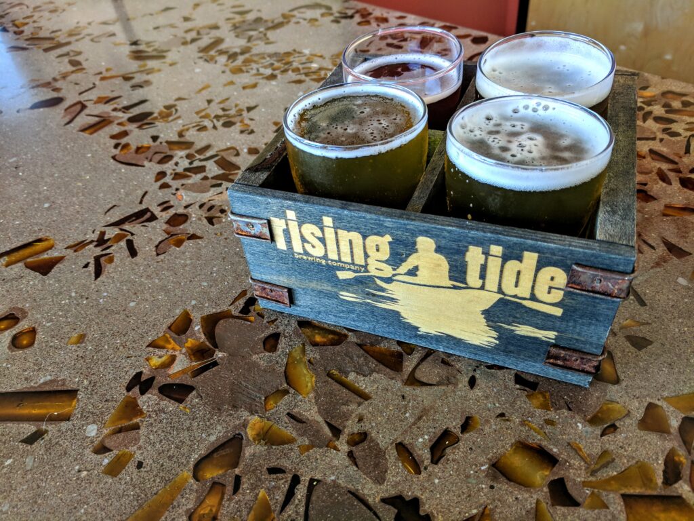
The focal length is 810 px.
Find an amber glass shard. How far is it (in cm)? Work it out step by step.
Pixel: (628, 480)
Endpoints: (583, 486), (655, 475)
Span in pixels = √((655 − 583)² + (486 − 475)²) = 73 px
True span ≈ 2.7 cm
Distance = focal length × true span ÷ span in pixels = 810 × 2.7 ÷ 73 = 30.0 cm
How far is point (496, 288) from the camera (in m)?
0.323
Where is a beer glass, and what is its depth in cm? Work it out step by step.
Pixel: (527, 163)
Endpoints: (445, 160), (606, 165)
Span in pixels = √((606 − 445)² + (165 − 160)²) = 161 px
True span ≈ 6.5 cm
Distance = focal length × true span ÷ span in pixels = 810 × 6.5 ÷ 161 = 32.7 cm
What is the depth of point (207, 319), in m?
0.390
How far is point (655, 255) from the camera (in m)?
0.403
